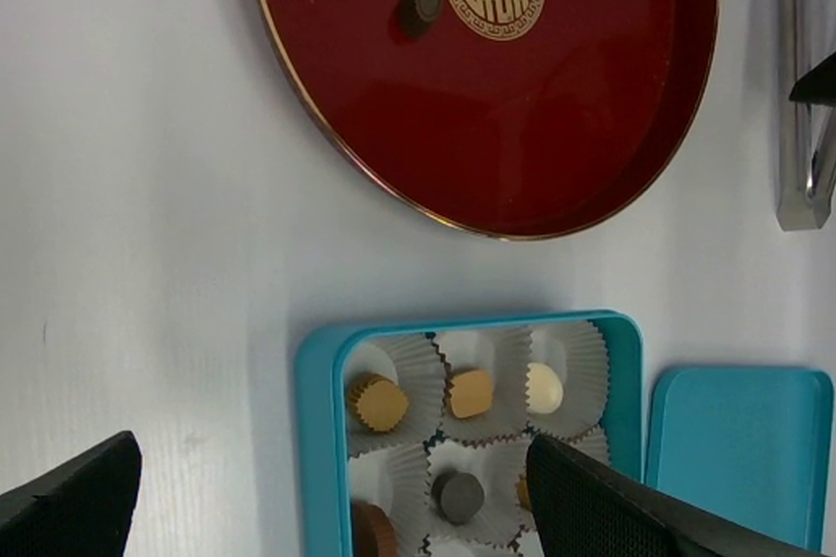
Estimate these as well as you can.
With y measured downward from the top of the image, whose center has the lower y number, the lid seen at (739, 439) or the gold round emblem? the gold round emblem
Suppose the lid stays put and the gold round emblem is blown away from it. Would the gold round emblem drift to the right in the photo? no
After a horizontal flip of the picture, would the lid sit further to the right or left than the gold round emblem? left
